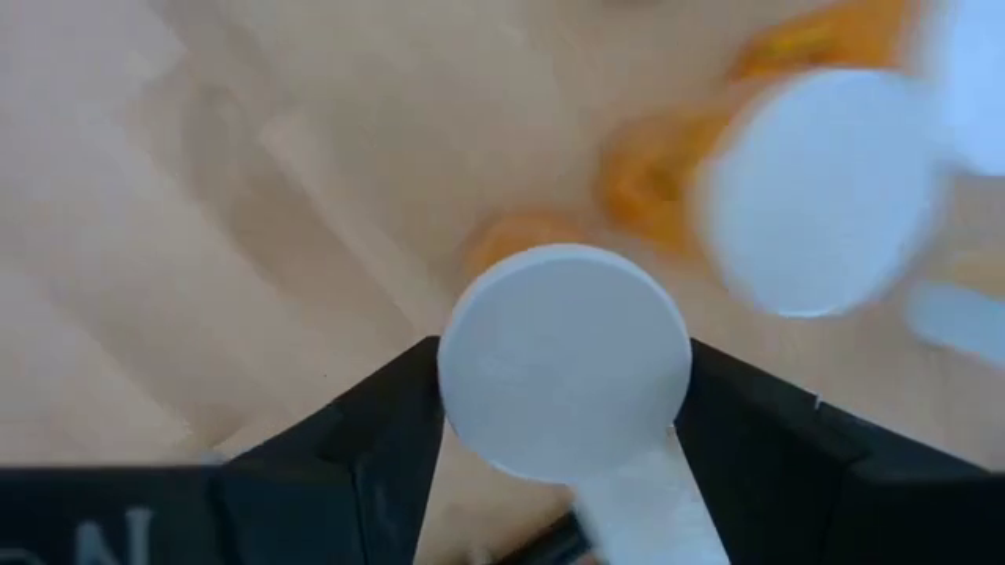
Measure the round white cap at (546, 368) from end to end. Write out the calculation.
True span ≈ 4.5 cm
Endpoints: (445, 406), (680, 318)
Span in the image = √((680 − 445)² + (406 − 318)²) = 251 px
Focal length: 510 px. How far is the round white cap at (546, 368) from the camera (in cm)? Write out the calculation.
Distance from the camera = focal length × true span / span in the image = 510 × 4.5 / 251 = 9.1 cm
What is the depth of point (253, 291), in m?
0.28
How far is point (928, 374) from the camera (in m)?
0.38
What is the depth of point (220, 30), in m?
0.25
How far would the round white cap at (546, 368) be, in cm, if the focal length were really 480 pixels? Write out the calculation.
Distance from the camera = focal length × true span / span in the image = 480 × 4.5 / 251 = 8.6 cm
